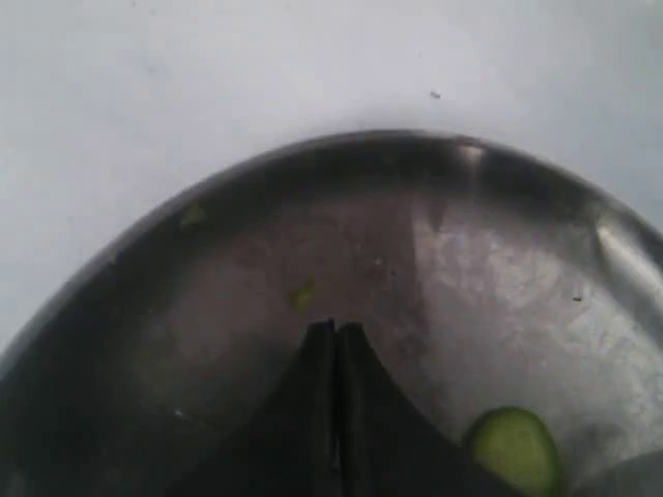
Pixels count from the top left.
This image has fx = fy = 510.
The estimated depth of point x=516, y=53 from the camera is 218mm.
Straight-line distance, point x=509, y=96 to point x=186, y=65: 125mm.
In the comparison between point x=24, y=82 and point x=661, y=371, the closer to the camera is point x=24, y=82.
From the camera's viewpoint, the closer of point x=509, y=96 and point x=186, y=65 is point x=186, y=65.
